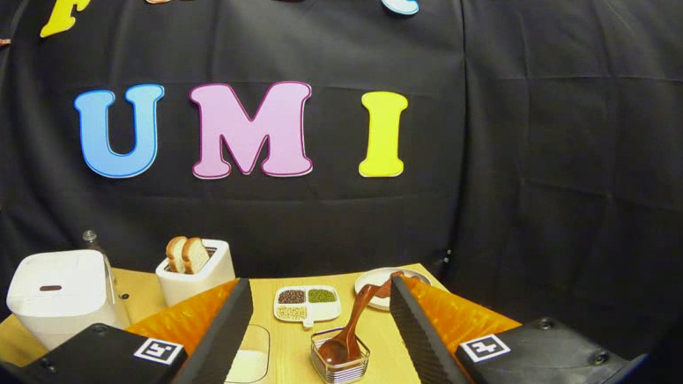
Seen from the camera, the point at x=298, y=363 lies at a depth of 44 cm.
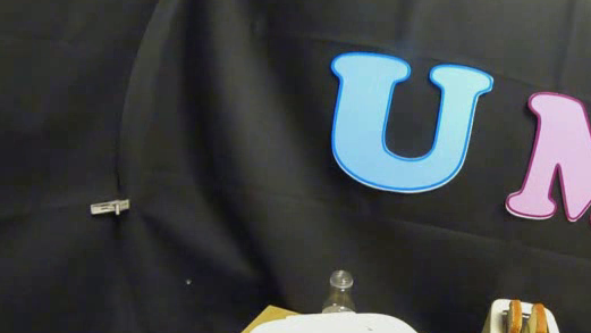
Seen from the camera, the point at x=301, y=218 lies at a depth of 75 cm.
